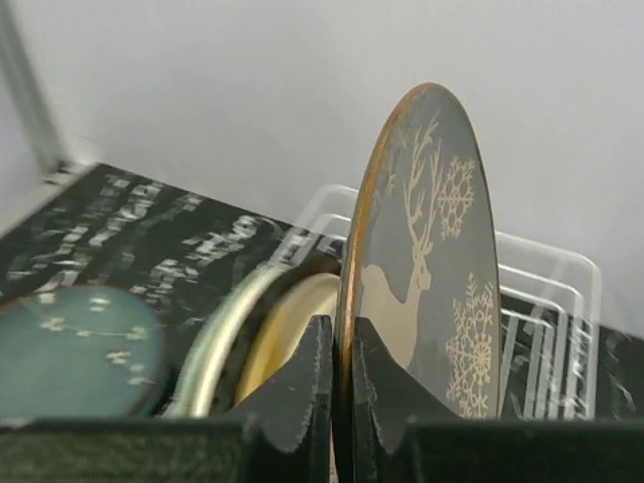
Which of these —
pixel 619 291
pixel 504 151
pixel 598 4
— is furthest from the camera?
pixel 619 291

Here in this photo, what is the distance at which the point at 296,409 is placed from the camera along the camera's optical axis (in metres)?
0.082

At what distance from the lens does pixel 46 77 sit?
743 mm

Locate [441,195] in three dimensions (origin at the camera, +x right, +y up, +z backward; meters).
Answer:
(0.053, 0.020, -0.231)

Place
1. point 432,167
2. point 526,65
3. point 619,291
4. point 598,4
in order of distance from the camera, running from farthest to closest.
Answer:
point 619,291
point 526,65
point 598,4
point 432,167

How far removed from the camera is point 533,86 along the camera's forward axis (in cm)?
48.0

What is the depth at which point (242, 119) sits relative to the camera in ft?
2.130

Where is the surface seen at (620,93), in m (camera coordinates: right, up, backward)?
(0.263, 0.130, -0.452)

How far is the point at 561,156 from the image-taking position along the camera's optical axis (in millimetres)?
512

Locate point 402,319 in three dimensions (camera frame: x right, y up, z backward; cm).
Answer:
(3.1, -3.0, -20.1)

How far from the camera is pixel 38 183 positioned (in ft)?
2.670

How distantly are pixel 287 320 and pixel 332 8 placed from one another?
0.320 m

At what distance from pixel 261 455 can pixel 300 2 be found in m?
0.545

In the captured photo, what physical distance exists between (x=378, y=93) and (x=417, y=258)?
375 millimetres

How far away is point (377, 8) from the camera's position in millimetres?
495

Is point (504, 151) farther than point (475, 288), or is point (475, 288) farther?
point (504, 151)

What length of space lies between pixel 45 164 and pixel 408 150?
0.780 m

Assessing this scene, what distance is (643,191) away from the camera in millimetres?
499

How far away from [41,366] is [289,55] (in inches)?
15.64

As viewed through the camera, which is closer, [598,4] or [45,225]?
[598,4]

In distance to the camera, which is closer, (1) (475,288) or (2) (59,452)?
(2) (59,452)

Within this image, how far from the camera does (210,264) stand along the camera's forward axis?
673 millimetres

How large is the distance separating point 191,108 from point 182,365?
31.7cm
